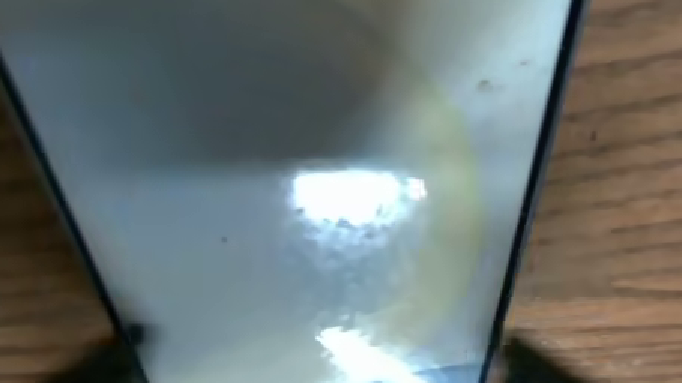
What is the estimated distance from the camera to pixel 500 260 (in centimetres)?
8.6

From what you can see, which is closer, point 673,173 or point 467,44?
point 467,44

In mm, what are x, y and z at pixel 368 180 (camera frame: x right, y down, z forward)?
(4, -2, 73)

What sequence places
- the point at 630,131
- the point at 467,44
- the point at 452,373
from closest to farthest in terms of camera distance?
1. the point at 467,44
2. the point at 630,131
3. the point at 452,373

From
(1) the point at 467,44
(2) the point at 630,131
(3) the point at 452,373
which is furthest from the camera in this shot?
(3) the point at 452,373

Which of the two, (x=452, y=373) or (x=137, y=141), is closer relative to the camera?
(x=137, y=141)

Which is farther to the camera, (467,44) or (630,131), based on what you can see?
(630,131)

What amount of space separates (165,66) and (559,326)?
0.101 metres

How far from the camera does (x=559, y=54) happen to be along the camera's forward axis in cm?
6.3

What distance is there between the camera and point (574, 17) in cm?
6.0

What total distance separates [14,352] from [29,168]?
0.173 feet

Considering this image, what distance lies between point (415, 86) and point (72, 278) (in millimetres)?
75

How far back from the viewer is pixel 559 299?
107 mm

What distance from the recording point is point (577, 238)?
0.097m

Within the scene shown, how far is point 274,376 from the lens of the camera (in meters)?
0.102

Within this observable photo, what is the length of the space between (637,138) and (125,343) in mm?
98

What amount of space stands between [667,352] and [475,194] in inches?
3.35

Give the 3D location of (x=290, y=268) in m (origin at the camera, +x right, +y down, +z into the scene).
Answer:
(-0.009, 0.013, 0.084)

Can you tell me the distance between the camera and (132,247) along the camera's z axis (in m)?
0.080

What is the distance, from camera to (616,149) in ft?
0.277

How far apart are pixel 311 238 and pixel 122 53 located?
39 mm

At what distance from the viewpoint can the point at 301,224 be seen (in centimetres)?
7.8

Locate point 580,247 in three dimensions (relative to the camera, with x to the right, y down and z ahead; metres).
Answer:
(0.047, 0.011, 0.098)
